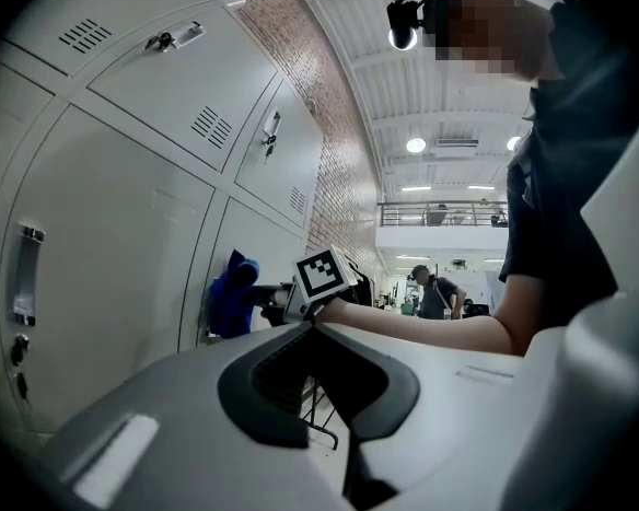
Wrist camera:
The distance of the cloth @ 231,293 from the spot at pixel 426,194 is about 643.3 cm.
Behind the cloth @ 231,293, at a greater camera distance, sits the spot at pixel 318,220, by 131.2 cm.
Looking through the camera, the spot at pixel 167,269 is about 18.2 cm away.
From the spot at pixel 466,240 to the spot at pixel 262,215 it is 577.5 cm.
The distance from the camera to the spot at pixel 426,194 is 494.3 cm.
